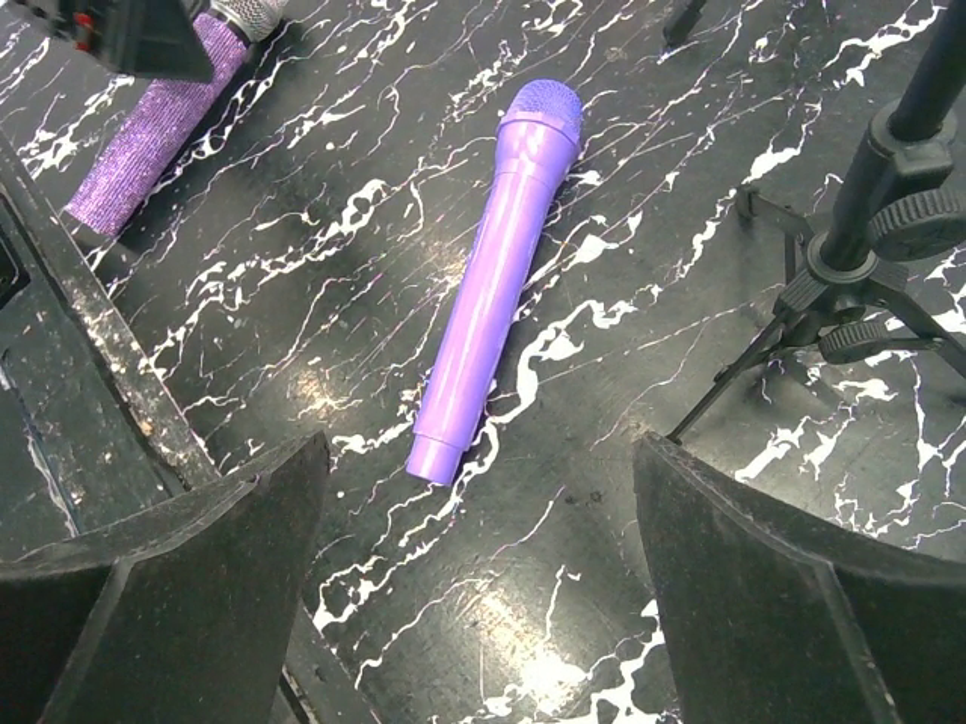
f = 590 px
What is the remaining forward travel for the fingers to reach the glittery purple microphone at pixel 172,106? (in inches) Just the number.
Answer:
13.8
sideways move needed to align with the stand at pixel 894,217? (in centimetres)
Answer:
right: 10.2
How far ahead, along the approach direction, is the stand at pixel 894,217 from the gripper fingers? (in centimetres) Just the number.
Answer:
4.0
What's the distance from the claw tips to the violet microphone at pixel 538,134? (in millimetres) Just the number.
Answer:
228
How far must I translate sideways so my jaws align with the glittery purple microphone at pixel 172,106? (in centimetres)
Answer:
left: 23.2
